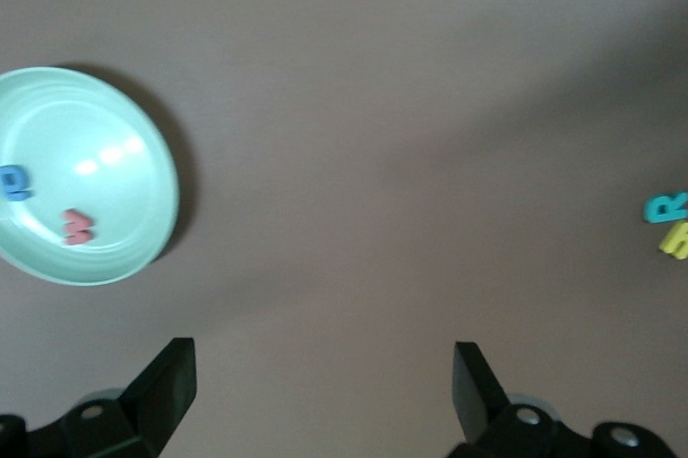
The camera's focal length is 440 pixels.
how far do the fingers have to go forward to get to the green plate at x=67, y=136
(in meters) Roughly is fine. 0.24 m.
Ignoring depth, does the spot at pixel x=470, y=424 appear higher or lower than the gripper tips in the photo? Lower.
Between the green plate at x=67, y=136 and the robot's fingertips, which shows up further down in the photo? The robot's fingertips.
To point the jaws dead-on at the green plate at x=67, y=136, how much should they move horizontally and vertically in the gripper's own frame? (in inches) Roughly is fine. 10 in left, 4 in up.
